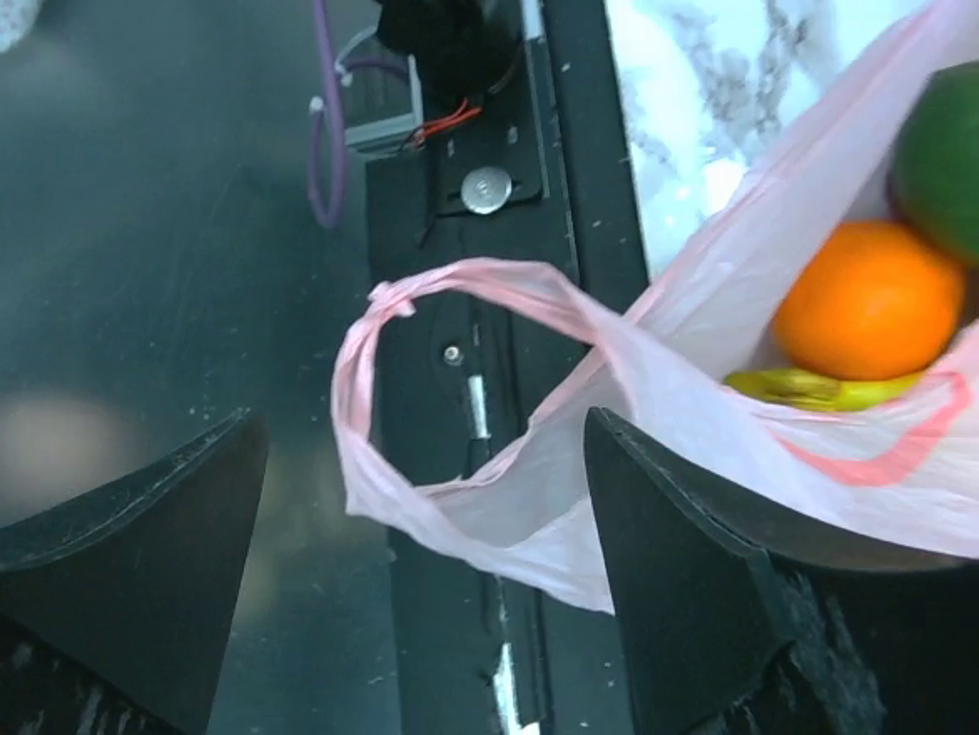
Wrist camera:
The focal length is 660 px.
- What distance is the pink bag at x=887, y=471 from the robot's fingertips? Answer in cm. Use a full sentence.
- From the end effector fingertips to the pink bag at x=887, y=471 it is 22.4 cm.
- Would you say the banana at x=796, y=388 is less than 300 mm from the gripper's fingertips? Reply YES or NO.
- YES
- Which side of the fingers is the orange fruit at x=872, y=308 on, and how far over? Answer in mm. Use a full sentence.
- The side-to-side move that centers the gripper on the orange fruit at x=872, y=308 is 183 mm right.
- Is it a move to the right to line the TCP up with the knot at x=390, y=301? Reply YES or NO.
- NO
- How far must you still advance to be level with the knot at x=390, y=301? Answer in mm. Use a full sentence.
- In the pointing direction, the distance still to close between the jaws and the knot at x=390, y=301 is 80 mm.
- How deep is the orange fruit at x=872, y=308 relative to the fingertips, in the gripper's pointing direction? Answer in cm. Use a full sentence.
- Looking down the gripper's axis, the fingertips are behind the orange fruit at x=872, y=308 by 10.1 cm.
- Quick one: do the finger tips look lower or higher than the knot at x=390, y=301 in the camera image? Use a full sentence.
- The finger tips are lower in the camera image.
